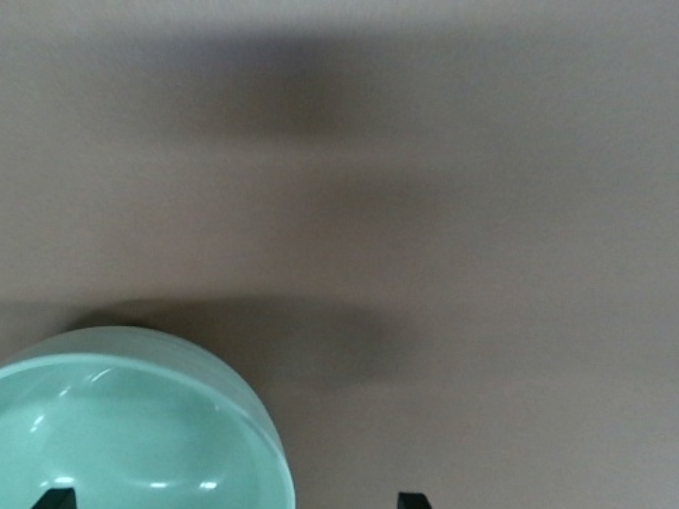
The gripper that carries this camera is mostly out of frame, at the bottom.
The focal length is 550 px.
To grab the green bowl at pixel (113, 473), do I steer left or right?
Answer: left
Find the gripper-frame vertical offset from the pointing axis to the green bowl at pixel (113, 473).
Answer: down 2.8 cm
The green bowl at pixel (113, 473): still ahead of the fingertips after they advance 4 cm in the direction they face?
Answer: yes
